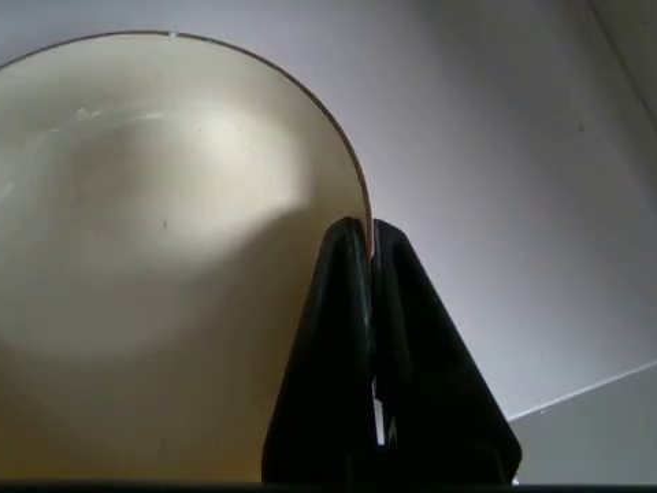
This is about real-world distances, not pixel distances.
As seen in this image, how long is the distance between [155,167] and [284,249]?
5.5 centimetres

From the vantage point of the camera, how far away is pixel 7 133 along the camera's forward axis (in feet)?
0.484

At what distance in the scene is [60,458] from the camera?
0.443 ft

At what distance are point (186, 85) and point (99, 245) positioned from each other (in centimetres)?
6.3

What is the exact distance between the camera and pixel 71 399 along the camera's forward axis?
0.145 m

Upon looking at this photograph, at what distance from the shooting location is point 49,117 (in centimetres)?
15.0

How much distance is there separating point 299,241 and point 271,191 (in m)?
0.020

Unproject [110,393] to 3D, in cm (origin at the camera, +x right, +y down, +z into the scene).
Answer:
(-7.2, 4.9, 14.8)

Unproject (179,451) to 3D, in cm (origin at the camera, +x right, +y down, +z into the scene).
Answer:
(-4.6, 6.3, 13.9)

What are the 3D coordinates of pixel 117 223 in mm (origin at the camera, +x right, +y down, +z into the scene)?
(-75, -8, 158)

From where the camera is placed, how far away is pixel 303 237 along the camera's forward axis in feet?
0.483

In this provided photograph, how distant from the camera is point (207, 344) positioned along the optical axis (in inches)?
6.00

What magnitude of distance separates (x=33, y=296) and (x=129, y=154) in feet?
0.190

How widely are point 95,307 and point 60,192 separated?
4.2 centimetres

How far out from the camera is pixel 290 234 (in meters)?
0.150

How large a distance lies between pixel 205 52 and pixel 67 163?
0.063 metres

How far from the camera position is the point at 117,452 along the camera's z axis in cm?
13.9

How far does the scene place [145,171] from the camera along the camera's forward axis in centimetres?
15.9
